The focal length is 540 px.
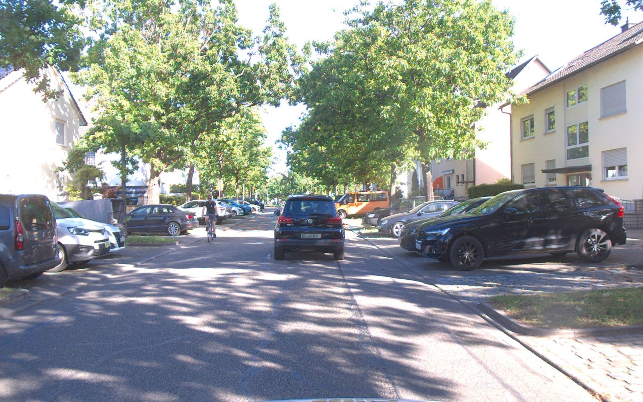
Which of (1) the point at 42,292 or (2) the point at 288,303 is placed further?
(1) the point at 42,292

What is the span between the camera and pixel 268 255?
50.0ft

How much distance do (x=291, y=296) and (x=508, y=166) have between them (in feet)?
126

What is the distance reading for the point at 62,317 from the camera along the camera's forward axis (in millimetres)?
7588

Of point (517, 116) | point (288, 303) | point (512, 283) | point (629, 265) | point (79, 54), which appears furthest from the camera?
point (517, 116)

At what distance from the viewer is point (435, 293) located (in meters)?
9.18

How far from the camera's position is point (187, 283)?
1034cm

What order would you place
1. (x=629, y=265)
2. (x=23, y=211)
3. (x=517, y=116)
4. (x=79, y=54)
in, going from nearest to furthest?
(x=79, y=54)
(x=23, y=211)
(x=629, y=265)
(x=517, y=116)

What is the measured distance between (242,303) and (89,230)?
6.66 meters

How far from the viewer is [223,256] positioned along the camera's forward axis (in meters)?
15.2

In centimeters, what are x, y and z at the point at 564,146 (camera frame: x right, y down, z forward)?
(1271, -261, 2895)

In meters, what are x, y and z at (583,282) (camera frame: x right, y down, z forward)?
(4.51, 1.42, 9.50)

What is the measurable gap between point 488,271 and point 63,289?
336 inches

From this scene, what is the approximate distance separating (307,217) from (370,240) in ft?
26.9

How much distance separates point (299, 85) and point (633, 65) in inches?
602

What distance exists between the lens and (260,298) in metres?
8.45

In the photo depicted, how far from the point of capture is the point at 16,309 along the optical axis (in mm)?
8528

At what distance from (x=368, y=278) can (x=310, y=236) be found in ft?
9.00

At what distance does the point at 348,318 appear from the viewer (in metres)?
7.05

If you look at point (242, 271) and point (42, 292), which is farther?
point (242, 271)

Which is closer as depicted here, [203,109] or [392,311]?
[392,311]

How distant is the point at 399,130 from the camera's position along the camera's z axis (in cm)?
2446

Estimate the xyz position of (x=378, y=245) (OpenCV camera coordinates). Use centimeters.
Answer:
(177, 157, 1858)
